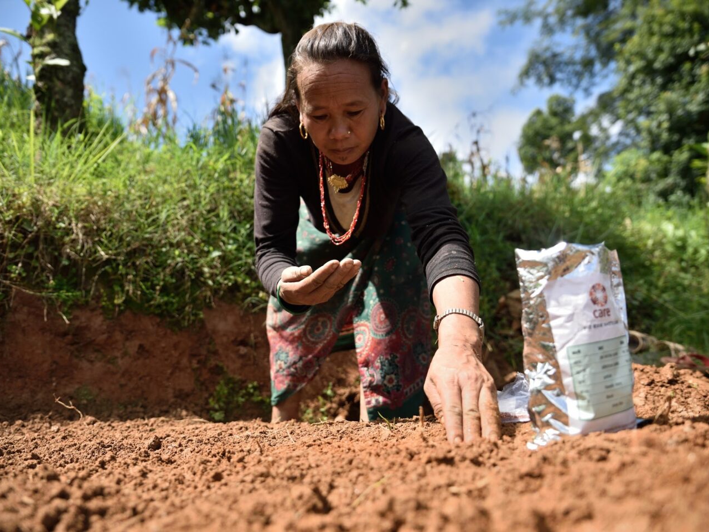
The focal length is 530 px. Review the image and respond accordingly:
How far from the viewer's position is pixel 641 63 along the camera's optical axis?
10.3 m

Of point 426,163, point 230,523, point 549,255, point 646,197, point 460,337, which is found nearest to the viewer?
point 230,523

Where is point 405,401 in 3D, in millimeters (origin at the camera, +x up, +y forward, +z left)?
(-575, 2250, -216)

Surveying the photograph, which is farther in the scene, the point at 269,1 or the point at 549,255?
the point at 269,1

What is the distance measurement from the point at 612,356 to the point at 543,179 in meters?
4.44

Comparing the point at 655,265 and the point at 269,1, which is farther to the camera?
the point at 655,265

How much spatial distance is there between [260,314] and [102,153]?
146 centimetres

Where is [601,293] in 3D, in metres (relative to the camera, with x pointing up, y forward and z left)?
(-0.06, 1.14, -0.53)

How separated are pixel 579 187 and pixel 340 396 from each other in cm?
376

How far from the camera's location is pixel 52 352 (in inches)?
102

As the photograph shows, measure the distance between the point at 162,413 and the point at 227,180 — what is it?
4.65ft

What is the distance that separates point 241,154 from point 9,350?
5.84 ft

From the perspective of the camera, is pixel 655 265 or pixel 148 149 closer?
pixel 148 149

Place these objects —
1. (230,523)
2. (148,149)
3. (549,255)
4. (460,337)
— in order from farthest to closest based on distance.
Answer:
1. (148,149)
2. (460,337)
3. (549,255)
4. (230,523)

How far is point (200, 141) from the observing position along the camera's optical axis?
3657 millimetres

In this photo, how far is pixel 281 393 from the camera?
7.62ft

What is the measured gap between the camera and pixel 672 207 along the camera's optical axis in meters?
7.67

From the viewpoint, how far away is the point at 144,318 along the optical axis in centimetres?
278

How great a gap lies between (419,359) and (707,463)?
1.40m

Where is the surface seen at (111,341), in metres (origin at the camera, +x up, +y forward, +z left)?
(-0.39, 2.70, 1.26)

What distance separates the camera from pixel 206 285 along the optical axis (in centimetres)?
288

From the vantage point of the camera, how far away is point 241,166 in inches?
132

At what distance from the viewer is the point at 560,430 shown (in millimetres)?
1184
